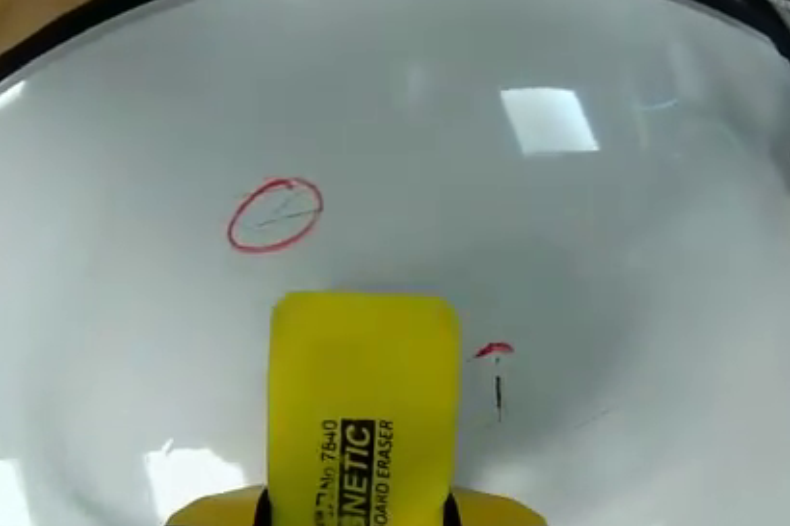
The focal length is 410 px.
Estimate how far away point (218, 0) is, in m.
0.161
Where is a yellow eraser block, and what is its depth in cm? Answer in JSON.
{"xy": [361, 365], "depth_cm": 9.5}
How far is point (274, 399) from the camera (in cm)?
9.5
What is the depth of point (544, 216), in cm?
14.6
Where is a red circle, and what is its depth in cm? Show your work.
Pixel: (284, 182)
Endpoints: (241, 252), (312, 181)
Span in pixels = sqrt((312 - 241)^2 + (252 - 181)^2) = 100 px
Physical span: about 3.8 cm
Depth = focal length * physical span / span in pixels = 410 * 3.8 / 100 = 15.6 cm
